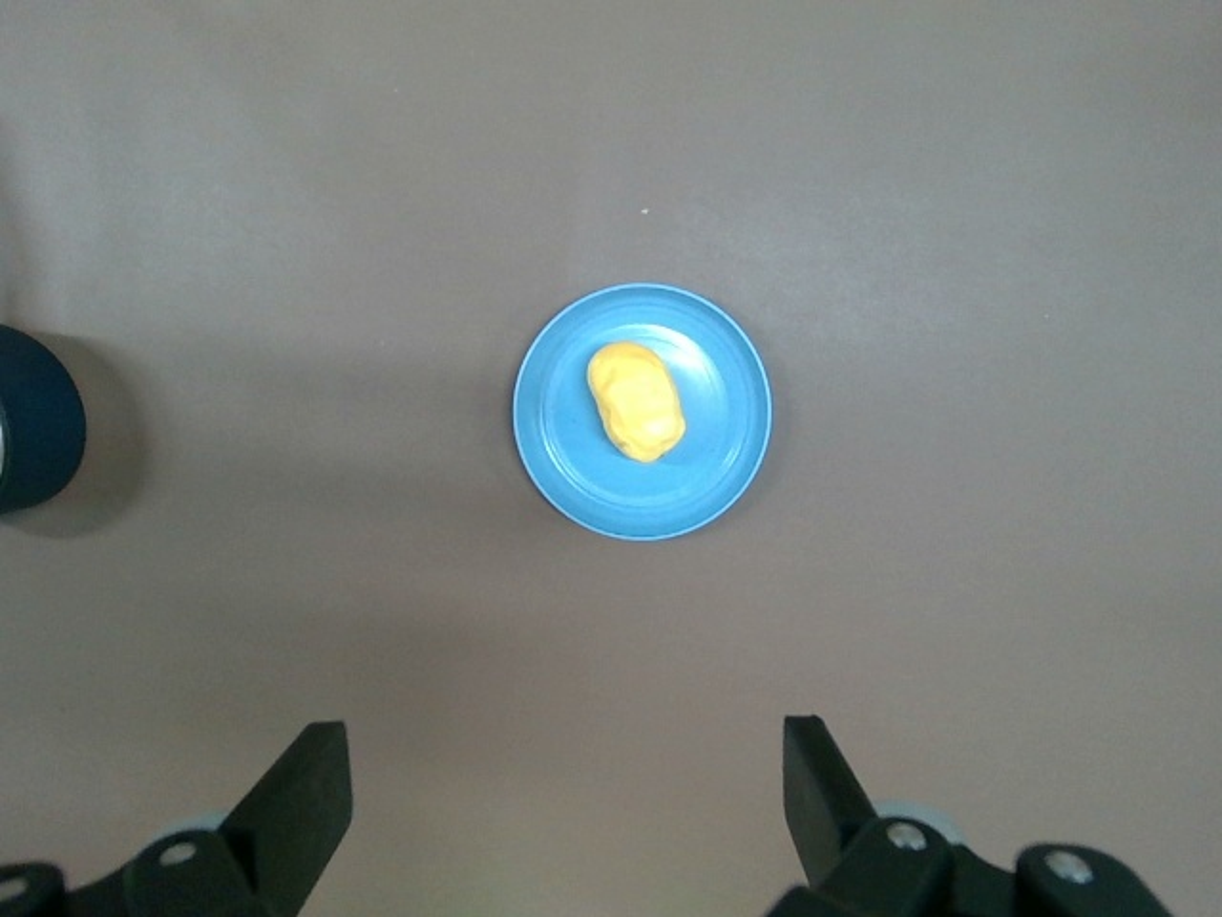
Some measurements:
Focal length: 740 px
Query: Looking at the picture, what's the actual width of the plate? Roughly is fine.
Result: My estimate is 20 centimeters.
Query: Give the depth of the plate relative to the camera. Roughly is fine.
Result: It's 59 centimeters away.
